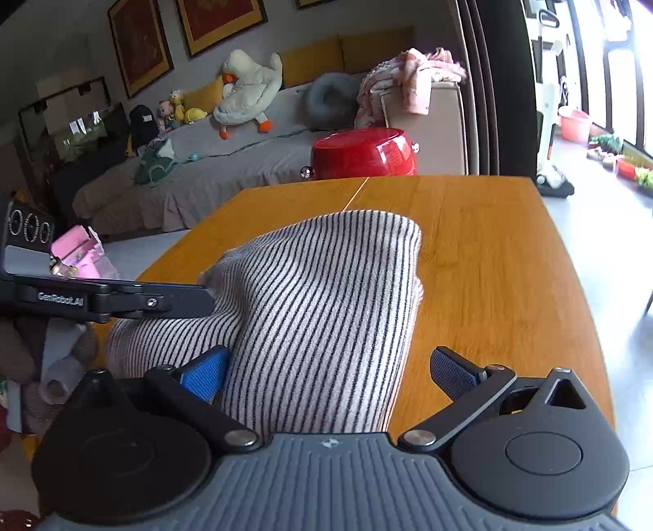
Operator: Estimate the distance between the camera and the point at (417, 32). [centimetres] Round it. Write numbers in words.
Robot: One hundred twenty centimetres.
Operator: What is the depth value of the point at (202, 236) (centimetres)? Round it. Write numbers in words.
Robot: Forty-six centimetres.
Operator: camera to the point at (480, 395) distance pls
[centimetres] Round it. Write numbers in words.
Robot: Seven centimetres.
Operator: In this photo, does the point at (165, 112) lie less than 100 centimetres from the point the shot was taken from? Yes or no?
Robot: No.
